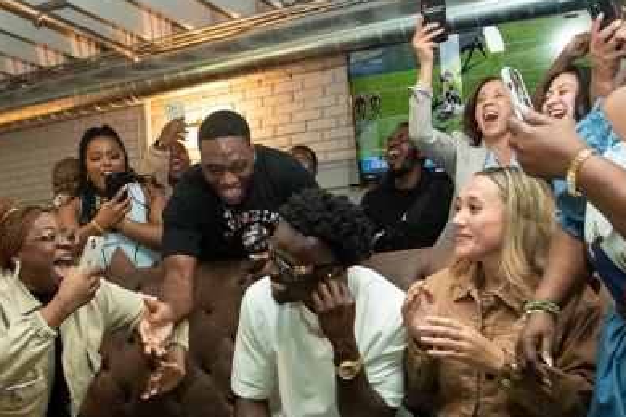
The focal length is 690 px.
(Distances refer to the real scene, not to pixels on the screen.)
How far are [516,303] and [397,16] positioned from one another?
14.3 feet

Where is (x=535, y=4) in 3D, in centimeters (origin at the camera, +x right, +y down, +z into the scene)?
(159, -146, 557)

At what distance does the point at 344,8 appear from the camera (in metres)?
6.33

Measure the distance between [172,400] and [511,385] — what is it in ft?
5.25

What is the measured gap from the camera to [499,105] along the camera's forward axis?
11.6 ft

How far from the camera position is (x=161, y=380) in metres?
2.78

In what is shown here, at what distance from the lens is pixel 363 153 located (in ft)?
21.8

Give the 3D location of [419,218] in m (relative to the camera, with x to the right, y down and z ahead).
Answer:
(0.66, 0.09, 4.57)

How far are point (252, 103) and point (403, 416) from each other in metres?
5.56

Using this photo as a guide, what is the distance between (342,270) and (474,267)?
463 mm

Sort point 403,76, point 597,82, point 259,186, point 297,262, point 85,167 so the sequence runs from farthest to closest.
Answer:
1. point 403,76
2. point 85,167
3. point 259,186
4. point 597,82
5. point 297,262

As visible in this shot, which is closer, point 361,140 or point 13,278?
point 13,278

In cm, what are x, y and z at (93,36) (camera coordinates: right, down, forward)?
(-214, -164, 673)

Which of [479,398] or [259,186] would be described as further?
[259,186]

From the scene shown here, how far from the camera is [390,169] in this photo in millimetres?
4890

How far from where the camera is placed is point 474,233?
2.18 metres

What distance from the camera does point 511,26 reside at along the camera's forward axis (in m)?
5.68

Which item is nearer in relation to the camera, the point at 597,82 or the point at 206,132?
the point at 597,82

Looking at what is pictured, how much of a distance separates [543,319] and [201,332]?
1.63 metres

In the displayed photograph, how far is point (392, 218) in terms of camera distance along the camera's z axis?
4.68m

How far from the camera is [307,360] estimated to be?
2.23 metres

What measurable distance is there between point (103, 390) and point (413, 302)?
5.78 feet

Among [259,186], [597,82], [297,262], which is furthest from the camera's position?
[259,186]
